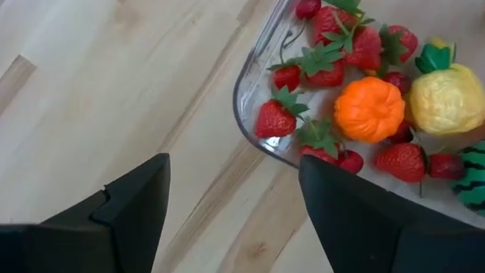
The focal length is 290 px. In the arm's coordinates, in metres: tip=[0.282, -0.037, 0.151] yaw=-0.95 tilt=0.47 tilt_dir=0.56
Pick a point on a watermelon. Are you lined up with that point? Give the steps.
Watermelon: at (472, 188)
Where the gripper would land: (216, 157)
Gap right in the image ≈ 0.183 m
Gap up in the image ≈ -0.023 m
Image right, in the arm's axes = (cos(yaw), sin(yaw)) = (cos(-0.95), sin(-0.95)) = (0.582, -0.813)
Image up, in the arm's axes = (-sin(yaw), cos(yaw)) = (0.813, 0.582)
Move = gap right · image right + gap up · image up = 0.183 · (0.582, -0.813) + (-0.023) · (0.813, 0.582) = (0.088, -0.162) m
Goal = tip + move = (0.282, -0.037) + (0.088, -0.162) = (0.370, -0.199) m
Length of the move = √(0.088² + (-0.162)²) = 0.184 m
Lined up (within 0.02 m)? 0.184 ≥ 0.02, so no
